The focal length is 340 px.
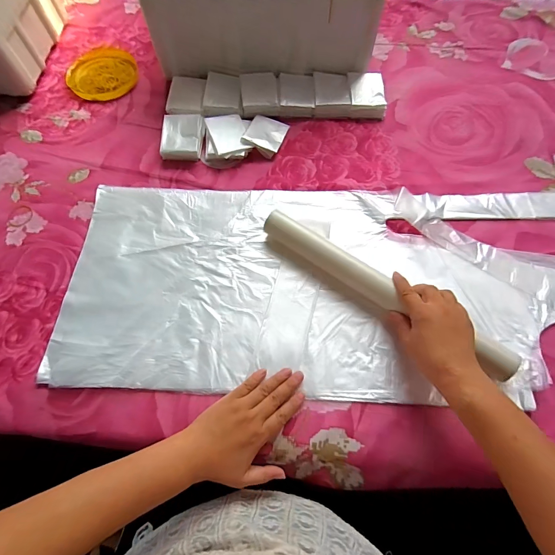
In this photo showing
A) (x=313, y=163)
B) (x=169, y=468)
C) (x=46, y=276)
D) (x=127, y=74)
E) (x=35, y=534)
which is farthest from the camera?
(x=127, y=74)

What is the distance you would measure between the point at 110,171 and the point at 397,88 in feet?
1.770

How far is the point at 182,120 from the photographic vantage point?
57.0 centimetres

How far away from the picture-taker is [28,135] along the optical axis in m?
0.594

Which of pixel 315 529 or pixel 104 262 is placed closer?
pixel 315 529

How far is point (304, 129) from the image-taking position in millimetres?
592

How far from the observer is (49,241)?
0.517m

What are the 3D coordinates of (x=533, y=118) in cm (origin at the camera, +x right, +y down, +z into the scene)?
(44.5, -27.5, 58.2)

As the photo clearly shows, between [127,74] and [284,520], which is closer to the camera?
[284,520]

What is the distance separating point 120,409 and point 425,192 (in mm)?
533

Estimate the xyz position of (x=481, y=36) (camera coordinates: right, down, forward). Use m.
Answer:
(0.413, -0.489, 0.680)

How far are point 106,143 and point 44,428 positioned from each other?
1.513 ft

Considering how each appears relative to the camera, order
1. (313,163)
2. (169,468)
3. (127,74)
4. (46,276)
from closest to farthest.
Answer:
(169,468), (46,276), (313,163), (127,74)

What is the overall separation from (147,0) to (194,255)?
1.324ft

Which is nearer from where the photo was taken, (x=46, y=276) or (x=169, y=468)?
(x=169, y=468)

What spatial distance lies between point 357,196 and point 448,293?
0.681 feet

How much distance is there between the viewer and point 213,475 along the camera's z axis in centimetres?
35.9

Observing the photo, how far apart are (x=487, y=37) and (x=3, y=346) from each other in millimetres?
1006

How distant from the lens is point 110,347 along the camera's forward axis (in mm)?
435

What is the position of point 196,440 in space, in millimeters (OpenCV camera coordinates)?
(-87, 175, 362)

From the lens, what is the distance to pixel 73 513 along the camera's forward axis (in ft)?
0.951

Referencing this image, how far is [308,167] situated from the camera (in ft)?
1.839

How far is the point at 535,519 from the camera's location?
0.284 metres
